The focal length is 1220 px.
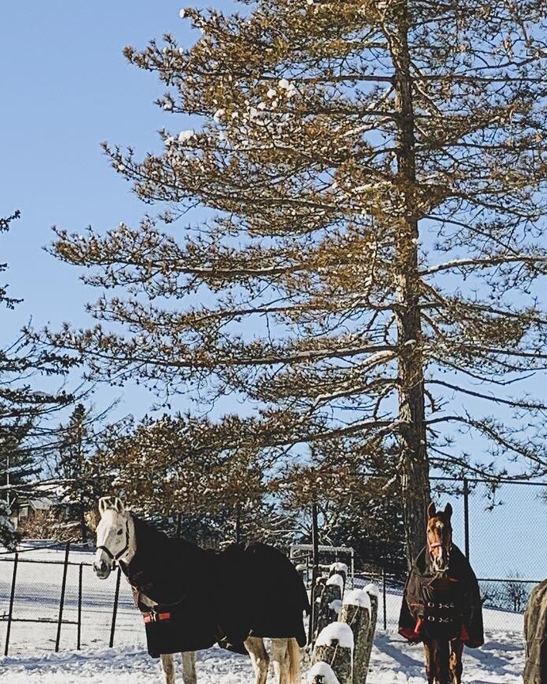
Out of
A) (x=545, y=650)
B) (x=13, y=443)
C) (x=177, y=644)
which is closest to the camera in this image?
(x=545, y=650)

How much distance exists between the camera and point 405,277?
19543 millimetres

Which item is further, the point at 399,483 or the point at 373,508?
the point at 373,508

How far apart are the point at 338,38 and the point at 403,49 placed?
53.4 inches

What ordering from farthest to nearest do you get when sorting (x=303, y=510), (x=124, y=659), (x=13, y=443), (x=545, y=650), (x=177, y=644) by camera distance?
1. (x=13, y=443)
2. (x=303, y=510)
3. (x=124, y=659)
4. (x=177, y=644)
5. (x=545, y=650)

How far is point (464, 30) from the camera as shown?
2023 cm

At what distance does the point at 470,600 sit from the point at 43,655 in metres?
9.18

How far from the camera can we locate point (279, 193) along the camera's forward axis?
66.2 feet

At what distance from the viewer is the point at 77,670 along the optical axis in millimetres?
16324

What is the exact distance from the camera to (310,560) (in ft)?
74.4

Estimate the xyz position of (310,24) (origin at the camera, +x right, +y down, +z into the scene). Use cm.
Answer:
(57, -483, 1907)

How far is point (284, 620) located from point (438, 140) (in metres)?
10.6

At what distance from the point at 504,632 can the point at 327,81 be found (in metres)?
10.7

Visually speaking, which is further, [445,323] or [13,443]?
[13,443]

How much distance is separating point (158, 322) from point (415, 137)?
534 centimetres

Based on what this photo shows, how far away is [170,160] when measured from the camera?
20.4 m

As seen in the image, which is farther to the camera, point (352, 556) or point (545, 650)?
point (352, 556)

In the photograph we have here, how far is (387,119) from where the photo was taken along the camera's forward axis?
67.7 feet

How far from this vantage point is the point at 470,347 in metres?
20.0

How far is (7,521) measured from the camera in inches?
1199

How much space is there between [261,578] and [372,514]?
42.2 ft

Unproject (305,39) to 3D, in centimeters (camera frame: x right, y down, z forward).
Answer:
(52, -481, 1989)

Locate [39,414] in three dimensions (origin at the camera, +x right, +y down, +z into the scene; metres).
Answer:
(-5.33, 1.68, 27.94)
